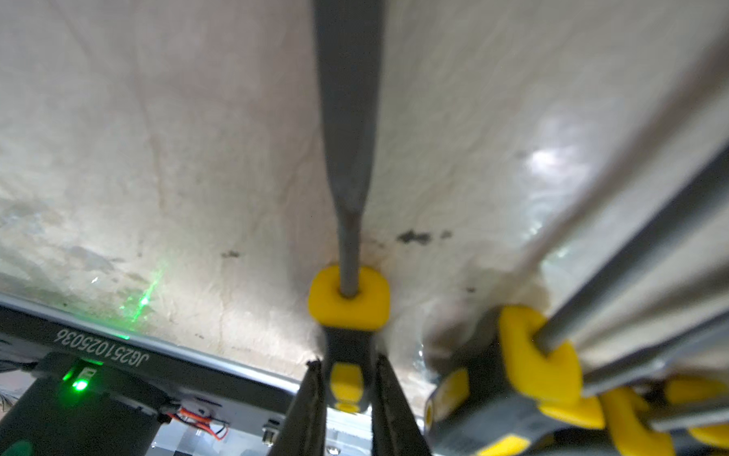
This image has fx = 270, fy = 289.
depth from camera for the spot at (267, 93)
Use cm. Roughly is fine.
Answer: 4 cm.
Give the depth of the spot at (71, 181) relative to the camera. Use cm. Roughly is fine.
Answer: 6 cm.
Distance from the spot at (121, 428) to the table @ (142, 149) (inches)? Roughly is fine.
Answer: 6 in.
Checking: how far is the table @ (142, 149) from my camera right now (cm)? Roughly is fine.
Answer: 5 cm.
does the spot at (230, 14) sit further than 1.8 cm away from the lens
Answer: Yes.
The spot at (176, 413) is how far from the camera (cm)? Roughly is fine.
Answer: 14 cm.
